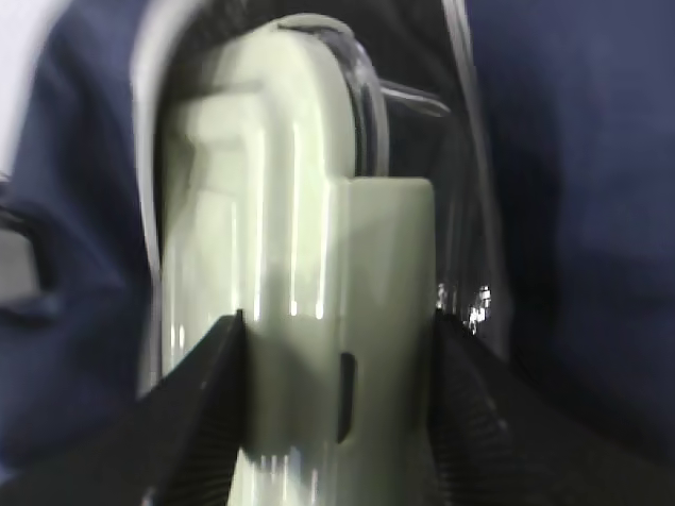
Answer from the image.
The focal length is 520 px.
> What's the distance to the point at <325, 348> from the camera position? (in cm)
9.3 centimetres
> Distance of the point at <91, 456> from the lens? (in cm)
6.7 centimetres
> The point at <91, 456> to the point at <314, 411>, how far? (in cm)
3.8 centimetres
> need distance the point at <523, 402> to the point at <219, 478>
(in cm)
5.0 centimetres
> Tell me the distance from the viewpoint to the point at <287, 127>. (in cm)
9.7 centimetres
